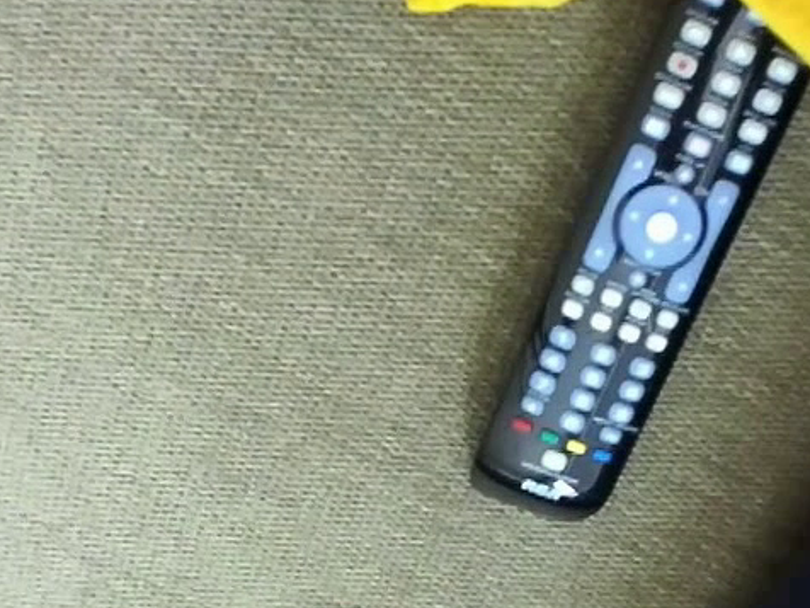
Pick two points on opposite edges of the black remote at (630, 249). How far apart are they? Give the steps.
Actual size ≈ 4.6 cm
Edges: (578, 226), (708, 285)
Size in the image = √((708 - 578)² + (285 - 226)²) = 143 px
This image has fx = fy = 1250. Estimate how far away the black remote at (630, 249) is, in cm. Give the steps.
Distance = focal length × actual size / size in the image = 1250 × 4.6 / 143 = 40.2 cm
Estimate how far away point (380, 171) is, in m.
0.410
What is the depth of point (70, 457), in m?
0.466
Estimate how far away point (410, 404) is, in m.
0.443
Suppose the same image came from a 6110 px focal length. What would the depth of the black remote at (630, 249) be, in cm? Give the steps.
Distance = focal length × actual size / size in the image = 6110 × 4.6 / 143 = 196.5 cm
